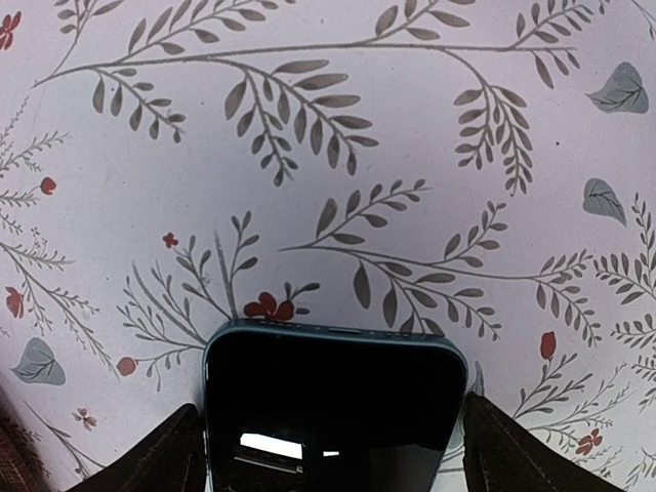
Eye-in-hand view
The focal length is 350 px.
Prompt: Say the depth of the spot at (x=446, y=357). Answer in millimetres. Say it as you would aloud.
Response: eighty-six millimetres

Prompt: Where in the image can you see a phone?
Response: (x=338, y=379)

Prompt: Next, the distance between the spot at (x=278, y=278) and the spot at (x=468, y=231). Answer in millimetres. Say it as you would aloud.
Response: fifty millimetres

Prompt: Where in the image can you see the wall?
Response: not in the image

